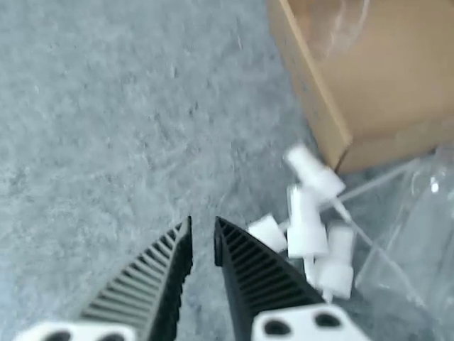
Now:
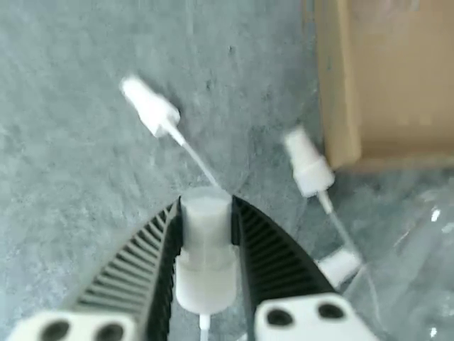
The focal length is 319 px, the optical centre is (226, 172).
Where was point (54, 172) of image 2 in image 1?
[54, 206]
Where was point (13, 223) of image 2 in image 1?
[14, 259]
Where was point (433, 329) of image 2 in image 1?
out of view
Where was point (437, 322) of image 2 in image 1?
out of view
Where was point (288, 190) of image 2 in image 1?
[276, 190]
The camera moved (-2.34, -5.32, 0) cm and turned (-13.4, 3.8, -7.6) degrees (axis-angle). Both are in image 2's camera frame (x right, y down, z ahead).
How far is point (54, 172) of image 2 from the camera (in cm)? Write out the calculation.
Same point in image 1: (54, 206)
Lens distortion: small
Without the rotation = (54, 206) rotated by (13.4, -3.8, 7.6) degrees = (25, 105)
Parallax in y = 105 - 172 = -67 px
Pixels from centre = 105 - 172 = -67 px
Depth = (focal length × move down - pixels from centre × move ahead) / parallax = (319 × (-5.32) - (-67) × 0) / (-67) = (-1697.08 - 0) / (-67) = -1697.08 / (-67) = 25.3 cm
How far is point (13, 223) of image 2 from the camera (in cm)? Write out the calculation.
Same point in image 1: (14, 259)
Lens distortion: small
Without the rotation = (14, 259) rotated by (13.4, -3.8, 7.6) degrees = (-17, 154)
Parallax in y = 154 - 223 = -69 px
Pixels from centre = 154 - 172 = -18 px
Depth = (focal length × move down - pixels from centre × move ahead) / parallax = (319 × (-5.32) - (-18) × 0) / (-69) = (-1697.08 - 0) / (-69) = -1697.08 / (-69) = 24.6 cm
